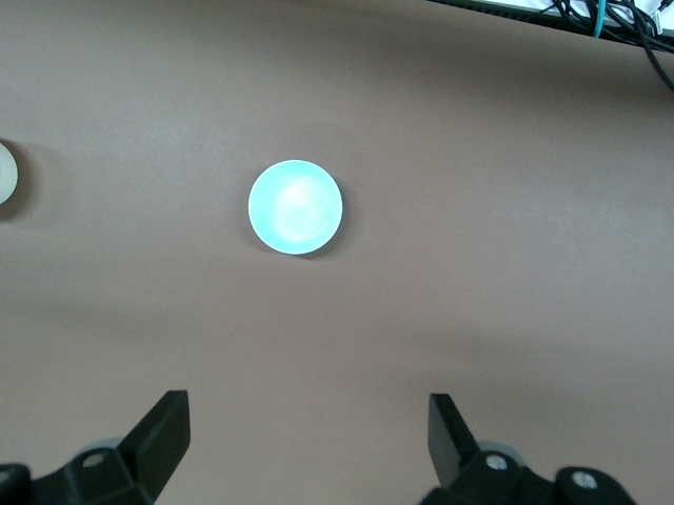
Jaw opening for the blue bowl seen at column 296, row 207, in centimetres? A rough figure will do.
12 centimetres.
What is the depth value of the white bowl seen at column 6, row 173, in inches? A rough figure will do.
21 inches.
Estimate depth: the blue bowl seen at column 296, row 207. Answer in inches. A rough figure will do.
22 inches.
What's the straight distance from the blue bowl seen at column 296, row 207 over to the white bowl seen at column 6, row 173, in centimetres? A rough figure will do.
39 centimetres.
